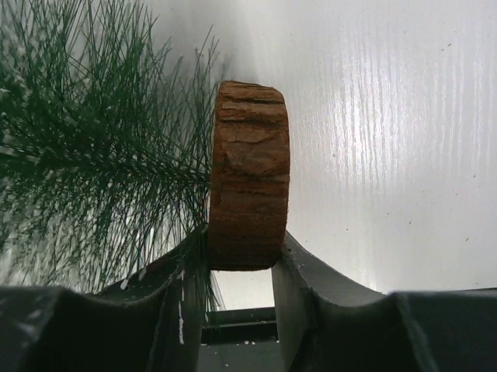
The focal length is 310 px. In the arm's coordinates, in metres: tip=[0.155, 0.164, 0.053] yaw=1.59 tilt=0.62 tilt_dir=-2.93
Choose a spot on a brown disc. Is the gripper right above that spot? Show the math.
Brown disc: pixel (251, 153)
Going straight down, the gripper lands at: (240, 229)
Error right in the picture ≈ 0.008 m
Error up in the picture ≈ 0.042 m
Picture right, in the arm's axes = (cos(yaw), sin(yaw)) = (cos(1.59), sin(1.59)) = (-0.019, 1.000)
Picture up, in the arm's axes = (-sin(yaw), cos(yaw)) = (-1.000, -0.019)
Move = error right × picture right + error up × picture up = 0.008 × (-0.019, 1.000) + 0.042 × (-1.000, -0.019) = (-0.042, 0.007) m
Goal = tip + move = (0.155, 0.164) + (-0.042, 0.007) = (0.113, 0.171) m
Distance to move = √((-0.042)² + 0.007²) = 0.043 m
Lined up (within 0.02 m)? 0.043 ≥ 0.02, so no
